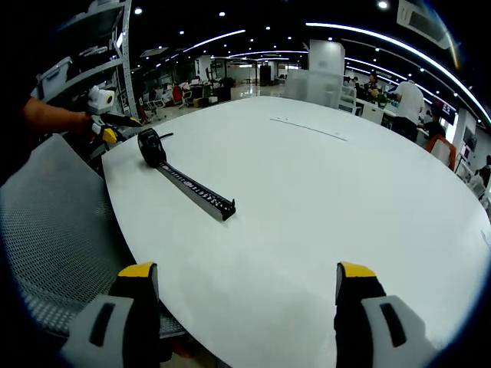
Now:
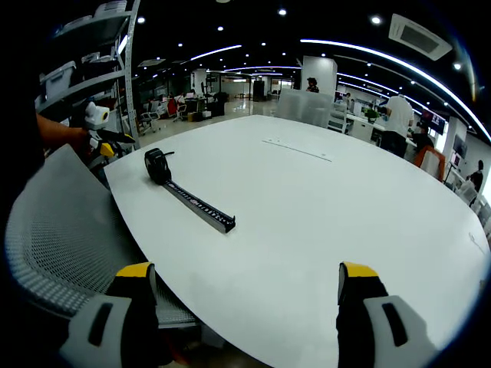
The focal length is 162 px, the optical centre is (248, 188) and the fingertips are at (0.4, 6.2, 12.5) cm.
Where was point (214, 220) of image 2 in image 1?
[210, 205]
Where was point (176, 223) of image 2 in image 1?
[166, 210]
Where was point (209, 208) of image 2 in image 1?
[205, 191]
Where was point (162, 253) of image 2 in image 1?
[148, 246]
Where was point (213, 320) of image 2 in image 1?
[203, 324]
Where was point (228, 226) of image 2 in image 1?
[227, 213]
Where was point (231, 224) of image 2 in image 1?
[230, 210]
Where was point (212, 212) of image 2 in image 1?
[207, 196]
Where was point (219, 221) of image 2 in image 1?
[215, 207]
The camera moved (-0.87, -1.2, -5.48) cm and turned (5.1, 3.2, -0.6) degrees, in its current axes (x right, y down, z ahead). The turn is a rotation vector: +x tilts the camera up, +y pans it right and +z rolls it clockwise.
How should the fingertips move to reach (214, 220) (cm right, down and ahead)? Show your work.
Match in image 1: (210, 205)
Lens distortion: small
Corrected for the turn = (210, 205) rotated by (-5.1, -3.2, 0.6) degrees = (199, 220)
Disparity in x = 199 - 214 = -15 px
Pixels from centre = 199 - 248 = -49 px
Depth = (focal length * move right - pixels from centre * move ahead) / disparity = (162 * (-0.87) - (-49) * (-5.48)) / (-15) = (-140.94 - 268.52) / (-15) = -409.46 / (-15) = 27.3 cm
Right of the camera ≈ -5.9 cm
Down from the camera ≈ 5.5 cm
From the fingertips = (right, down, depth) - fingertips = (-5.9, 5.5, 27.3) - (0.4, 6.2, 12.5) = (-6.3, -0.7, 14.8) cm
Between the fingers? no
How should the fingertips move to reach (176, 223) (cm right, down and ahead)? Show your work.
Match in image 1: (166, 210)
Lens distortion: small
Corrected for the turn = (166, 210) rotated by (-5.1, -3.2, 0.6) degrees = (152, 225)
Disparity in x = 152 - 176 = -24 px
Pixels from centre = 152 - 248 = -96 px
Depth = (focal length * move right - pixels from centre * move ahead) / disparity = (162 * (-0.87) - (-96) * (-5.48)) / (-24) = (-140.94 - 526.08) / (-24) = -667.02 / (-24) = 27.8 cm
Right of the camera ≈ -13.6 cm
Down from the camera ≈ 6.5 cm
From the fingertips = (right, down, depth) - fingertips = (-13.6, 6.5, 27.8) - (0.4, 6.2, 12.5) = (-14.0, 0.3, 15.3) cm
Between the fingers? no
